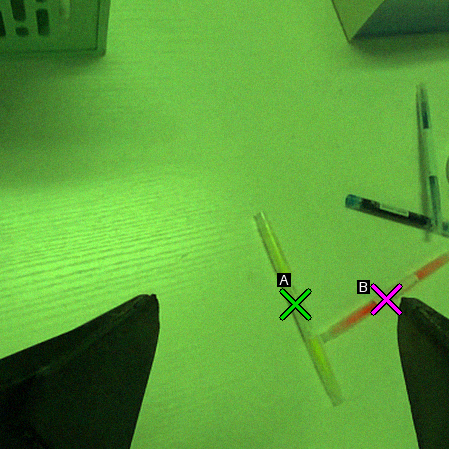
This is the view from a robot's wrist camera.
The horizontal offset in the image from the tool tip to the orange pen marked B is 81 mm right.
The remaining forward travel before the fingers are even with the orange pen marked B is 133 mm.
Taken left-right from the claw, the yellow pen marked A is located 7 mm right.
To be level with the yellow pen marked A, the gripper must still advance 110 mm.
